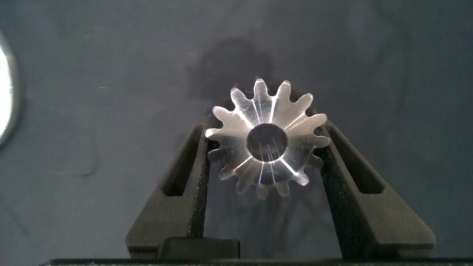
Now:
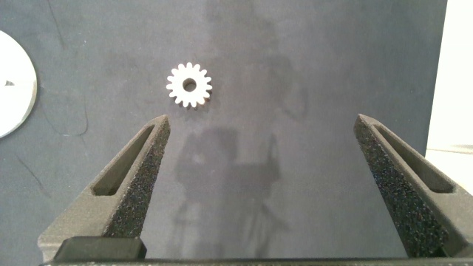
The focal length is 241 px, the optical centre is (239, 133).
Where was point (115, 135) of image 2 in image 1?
[136, 184]
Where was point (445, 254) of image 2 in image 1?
on the gripper
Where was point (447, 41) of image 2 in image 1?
out of view
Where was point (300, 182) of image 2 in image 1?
out of view
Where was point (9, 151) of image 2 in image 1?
out of view
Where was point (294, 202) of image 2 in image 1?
out of view
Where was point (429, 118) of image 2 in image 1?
out of view
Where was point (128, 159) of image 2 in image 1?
on the gripper
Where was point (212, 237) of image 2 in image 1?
out of view
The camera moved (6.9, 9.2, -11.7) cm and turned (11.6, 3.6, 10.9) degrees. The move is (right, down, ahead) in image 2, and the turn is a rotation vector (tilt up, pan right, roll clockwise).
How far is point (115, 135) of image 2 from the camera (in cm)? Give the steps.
Match in image 1: (136, 184)
Lens distortion: small
Corrected for the turn = (136, 184) rotated by (-11.6, -3.6, -10.9) degrees = (127, 263)
Parallax in y = 263 − 135 = 128 px
Pixels from centre = 263 − 133 = 130 px
Depth = (focal length × move down − pixels from centre × move ahead) / parallax = (241 × 9.2 − 130 × (-11.7)) / 128 = (2217.2 − (-1521)) / 128 = 3738.2 / 128 = 29.2 cm
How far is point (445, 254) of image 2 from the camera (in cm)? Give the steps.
Match in image 1: it moves with the camera, so can't triangulate
Estimated depth ≈ 6.9 cm
